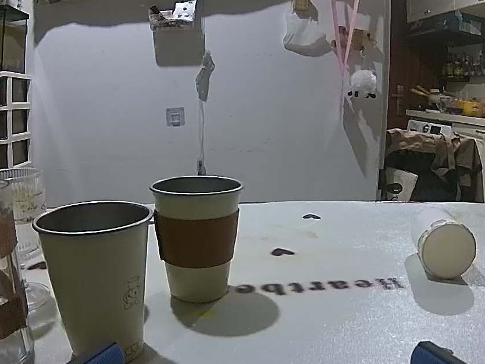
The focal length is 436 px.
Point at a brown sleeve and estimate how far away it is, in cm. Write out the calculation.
Pixel: (197, 244)
Edge pixels: (157, 240), (234, 238)
Span in pixels = sqrt((234 - 157)^2 + (240 - 238)^2) = 77 px
True span ≈ 6.8 cm
Depth = focal length * true span / span in pixels = 436 * 6.8 / 77 = 38.5 cm
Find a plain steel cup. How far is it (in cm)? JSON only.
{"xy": [94, 279], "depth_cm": 25.3}
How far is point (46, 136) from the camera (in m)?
1.188
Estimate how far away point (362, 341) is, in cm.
32.8
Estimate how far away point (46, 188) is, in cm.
123.5
